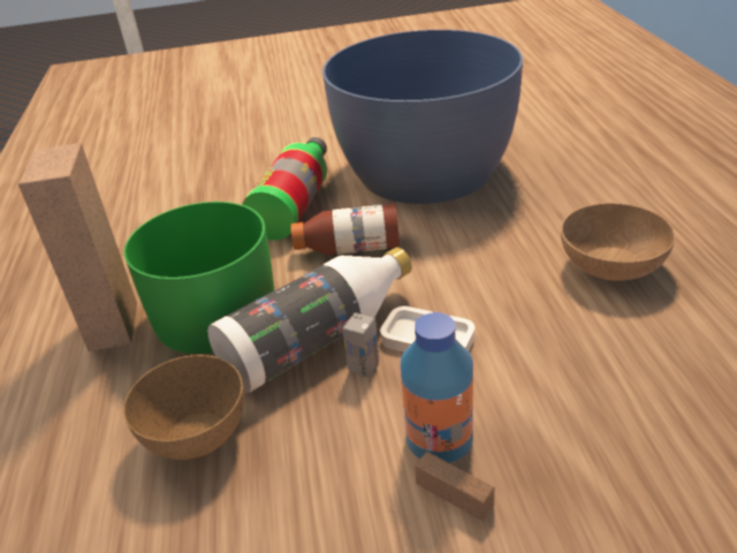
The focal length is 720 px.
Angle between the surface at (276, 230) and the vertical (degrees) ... 0
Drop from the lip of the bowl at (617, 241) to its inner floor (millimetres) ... 40
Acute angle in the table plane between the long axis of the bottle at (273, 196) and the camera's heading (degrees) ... 19
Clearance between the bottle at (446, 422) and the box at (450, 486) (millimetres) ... 8
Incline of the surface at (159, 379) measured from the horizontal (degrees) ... 80
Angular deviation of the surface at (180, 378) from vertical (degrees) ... 18
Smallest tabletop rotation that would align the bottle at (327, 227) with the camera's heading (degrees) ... 89
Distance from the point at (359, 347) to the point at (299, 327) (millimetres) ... 56
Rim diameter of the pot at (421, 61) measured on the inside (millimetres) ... 238
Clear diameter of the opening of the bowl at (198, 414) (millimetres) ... 95
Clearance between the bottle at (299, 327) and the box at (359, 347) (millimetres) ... 14
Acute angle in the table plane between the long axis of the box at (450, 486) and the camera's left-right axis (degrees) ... 38
